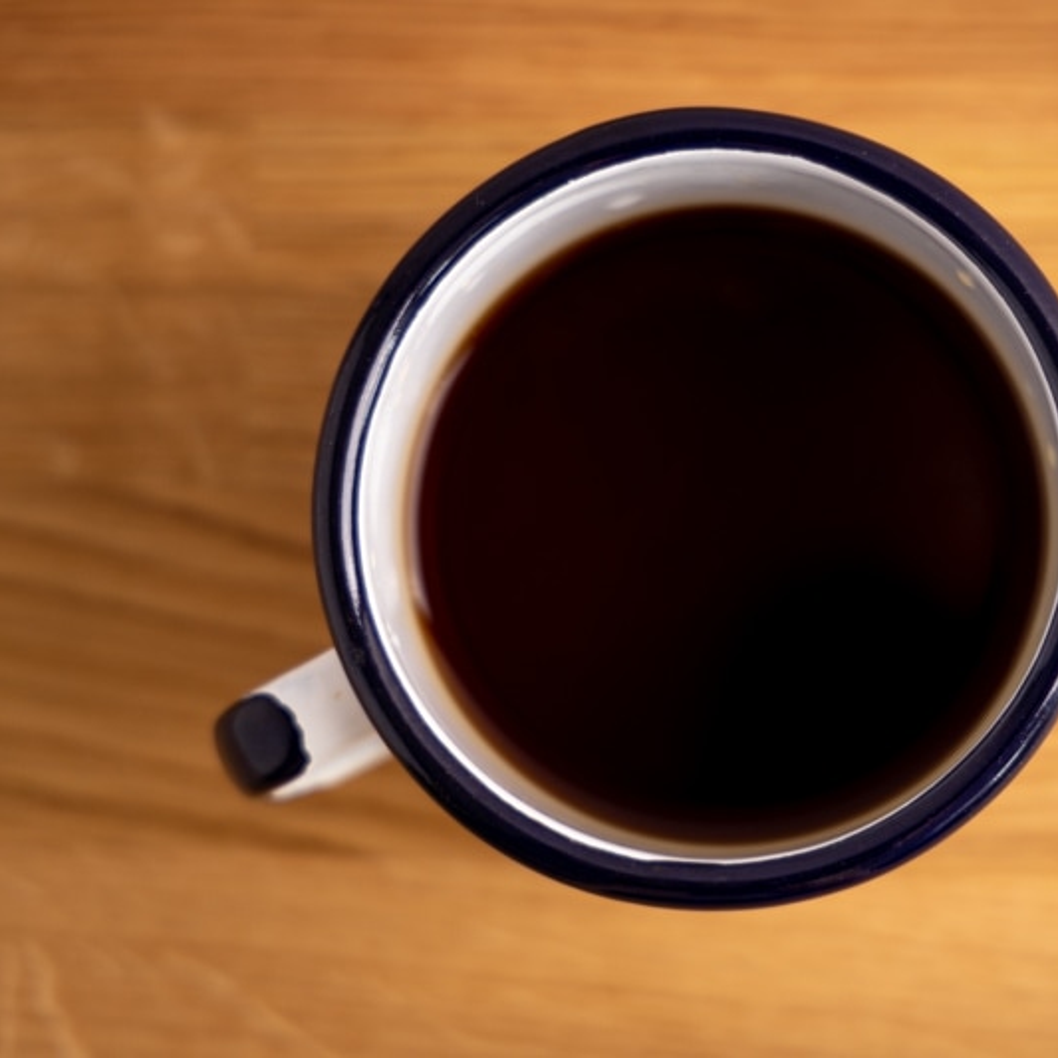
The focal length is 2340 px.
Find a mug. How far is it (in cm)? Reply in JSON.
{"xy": [701, 515], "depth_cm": 27.5}
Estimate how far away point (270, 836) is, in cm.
30.6
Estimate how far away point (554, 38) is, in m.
0.303
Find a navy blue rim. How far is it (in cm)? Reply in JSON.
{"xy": [874, 836], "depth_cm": 24.1}
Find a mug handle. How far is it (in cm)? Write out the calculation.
Pixel: (298, 733)
Opposite edges: (219, 757), (364, 713)
Apparent size = sqrt((364 - 219)^2 + (757 - 713)^2) = 152 px
Actual size ≈ 1.7 cm
Distance = focal length * actual size / apparent size = 2340 * 1.7 / 152 = 26.2 cm
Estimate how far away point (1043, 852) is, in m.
0.303
